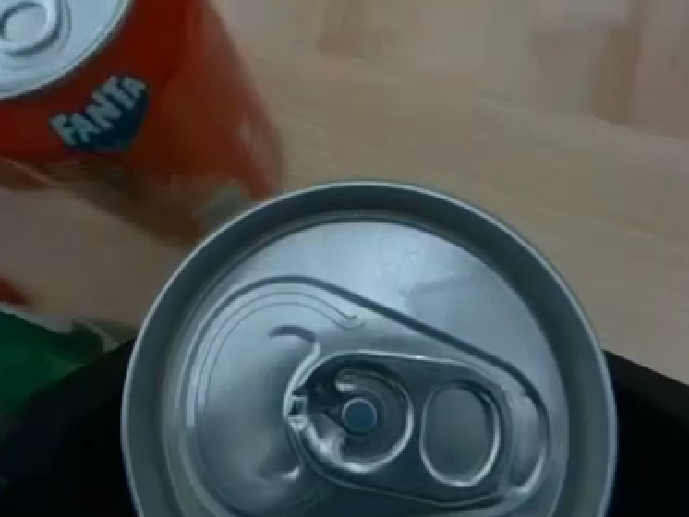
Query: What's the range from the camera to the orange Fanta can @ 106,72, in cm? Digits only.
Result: 13.0
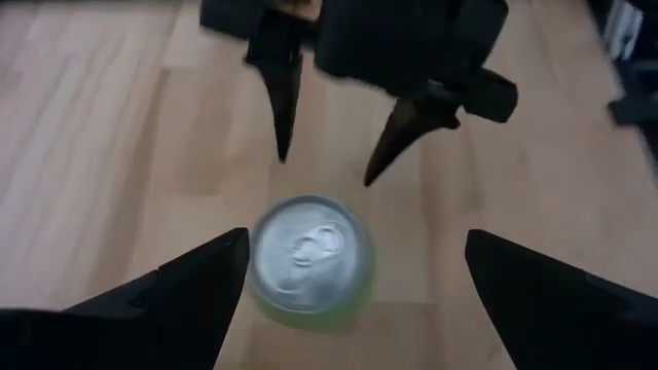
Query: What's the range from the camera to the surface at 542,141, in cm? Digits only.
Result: 30.2
